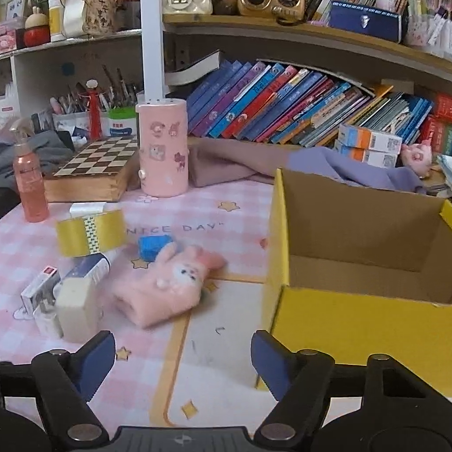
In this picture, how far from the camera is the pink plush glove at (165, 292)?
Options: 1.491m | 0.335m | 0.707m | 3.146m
0.335m
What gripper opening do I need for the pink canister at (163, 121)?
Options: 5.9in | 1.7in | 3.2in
3.2in
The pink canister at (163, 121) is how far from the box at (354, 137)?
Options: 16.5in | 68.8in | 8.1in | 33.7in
16.5in
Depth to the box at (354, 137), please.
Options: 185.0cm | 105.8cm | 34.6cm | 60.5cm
60.5cm
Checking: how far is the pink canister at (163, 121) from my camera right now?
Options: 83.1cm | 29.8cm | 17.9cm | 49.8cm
49.8cm
